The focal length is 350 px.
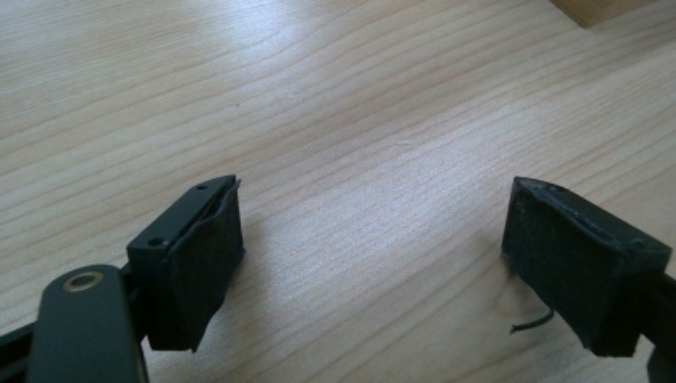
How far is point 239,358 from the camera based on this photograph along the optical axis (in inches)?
3.63

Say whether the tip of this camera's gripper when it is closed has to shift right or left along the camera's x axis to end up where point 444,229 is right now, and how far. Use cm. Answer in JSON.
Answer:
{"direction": "right", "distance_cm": 2.3}

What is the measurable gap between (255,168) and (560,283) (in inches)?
3.61

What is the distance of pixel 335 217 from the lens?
0.110 metres

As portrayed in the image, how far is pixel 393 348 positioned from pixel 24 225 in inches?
4.72

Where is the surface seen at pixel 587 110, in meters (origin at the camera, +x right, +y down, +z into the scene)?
(0.092, -0.030, 0.127)

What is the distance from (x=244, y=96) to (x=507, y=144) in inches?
3.84

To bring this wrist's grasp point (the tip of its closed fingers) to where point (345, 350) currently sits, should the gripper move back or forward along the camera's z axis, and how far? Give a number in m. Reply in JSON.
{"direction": "back", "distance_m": 0.021}

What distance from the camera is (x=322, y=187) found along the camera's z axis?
0.114 meters

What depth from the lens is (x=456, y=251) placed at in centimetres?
10.4

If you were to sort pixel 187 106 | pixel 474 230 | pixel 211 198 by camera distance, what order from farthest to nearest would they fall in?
1. pixel 187 106
2. pixel 474 230
3. pixel 211 198

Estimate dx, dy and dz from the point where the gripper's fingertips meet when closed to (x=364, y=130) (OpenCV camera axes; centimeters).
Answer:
(0.0, -3.0, 1.1)

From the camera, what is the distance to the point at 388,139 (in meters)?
0.122

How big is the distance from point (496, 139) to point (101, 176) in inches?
5.40

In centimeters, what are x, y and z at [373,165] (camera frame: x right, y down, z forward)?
(1.2, -0.9, 11.8)

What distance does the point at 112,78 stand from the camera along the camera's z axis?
13.6cm

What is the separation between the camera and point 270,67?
0.452 ft

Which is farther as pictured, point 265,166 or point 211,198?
point 265,166

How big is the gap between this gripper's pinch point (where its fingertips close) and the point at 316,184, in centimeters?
2.0

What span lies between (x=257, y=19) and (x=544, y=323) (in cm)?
15.4

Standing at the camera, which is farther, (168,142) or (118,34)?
(118,34)

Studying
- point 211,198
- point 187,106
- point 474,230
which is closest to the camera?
point 211,198

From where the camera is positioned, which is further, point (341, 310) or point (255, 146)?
point (255, 146)

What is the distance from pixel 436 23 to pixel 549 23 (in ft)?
0.160

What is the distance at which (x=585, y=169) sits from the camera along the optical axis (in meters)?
0.116

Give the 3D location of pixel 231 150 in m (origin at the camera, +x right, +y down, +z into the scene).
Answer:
(-0.037, -0.014, 0.121)

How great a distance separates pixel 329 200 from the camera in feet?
0.369
